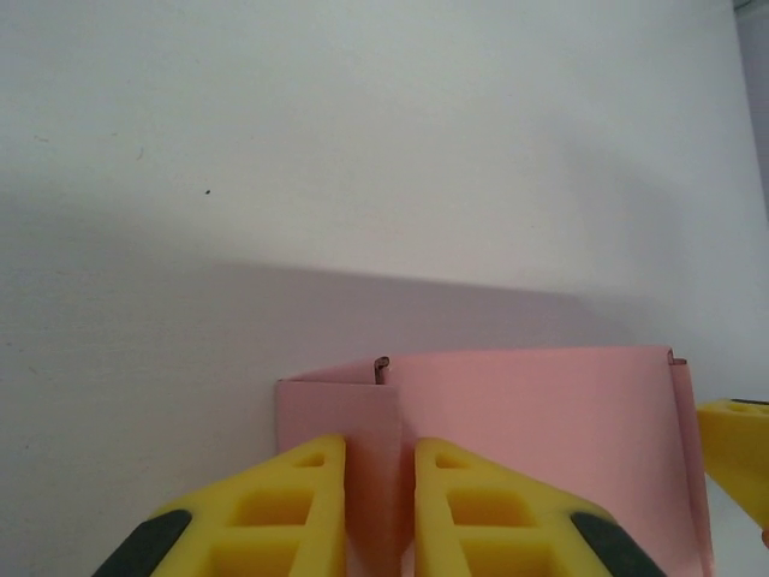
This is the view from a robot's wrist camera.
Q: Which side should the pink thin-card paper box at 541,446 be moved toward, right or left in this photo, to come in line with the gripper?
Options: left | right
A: left
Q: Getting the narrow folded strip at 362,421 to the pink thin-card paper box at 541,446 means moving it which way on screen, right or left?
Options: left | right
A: right
